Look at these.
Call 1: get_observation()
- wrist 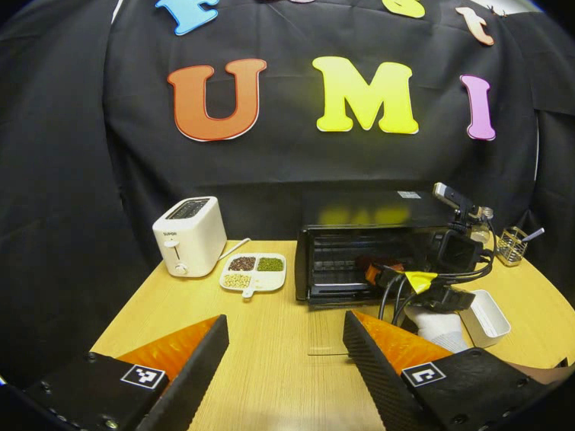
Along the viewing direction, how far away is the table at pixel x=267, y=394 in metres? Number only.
0.248

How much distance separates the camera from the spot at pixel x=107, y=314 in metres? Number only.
0.560

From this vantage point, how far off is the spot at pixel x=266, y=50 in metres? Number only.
0.553

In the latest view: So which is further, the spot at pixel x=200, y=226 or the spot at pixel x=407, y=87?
spot at pixel x=407, y=87

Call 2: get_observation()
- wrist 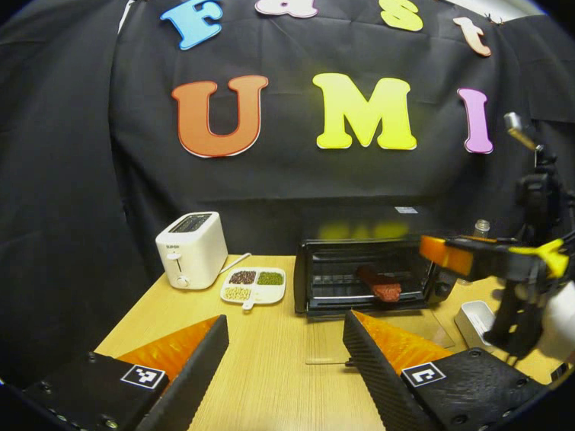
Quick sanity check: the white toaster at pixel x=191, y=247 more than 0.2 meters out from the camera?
Yes.

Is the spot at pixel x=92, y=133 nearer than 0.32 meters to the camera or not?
No.

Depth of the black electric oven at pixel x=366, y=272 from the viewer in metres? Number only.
0.484

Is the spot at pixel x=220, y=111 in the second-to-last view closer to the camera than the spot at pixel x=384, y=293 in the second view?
No.

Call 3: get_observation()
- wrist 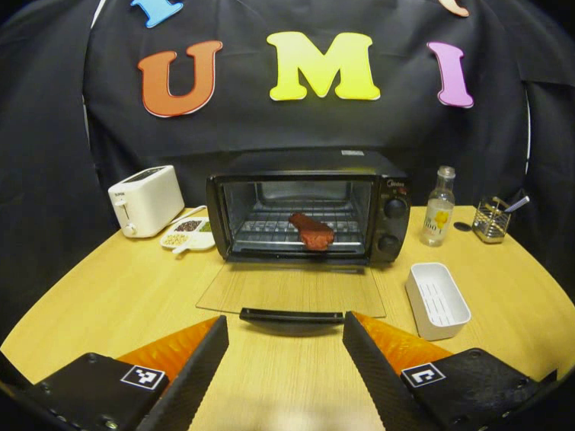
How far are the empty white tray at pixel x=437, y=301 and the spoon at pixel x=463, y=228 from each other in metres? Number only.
0.300

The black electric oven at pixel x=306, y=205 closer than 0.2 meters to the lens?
No.

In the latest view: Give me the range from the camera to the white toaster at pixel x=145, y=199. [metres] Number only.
0.489

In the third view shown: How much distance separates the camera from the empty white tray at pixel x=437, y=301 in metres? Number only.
0.290

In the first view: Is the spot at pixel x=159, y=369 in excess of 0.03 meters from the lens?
Yes.

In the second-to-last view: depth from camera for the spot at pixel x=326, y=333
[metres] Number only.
0.384

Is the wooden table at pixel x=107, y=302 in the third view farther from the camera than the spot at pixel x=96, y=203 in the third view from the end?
No.

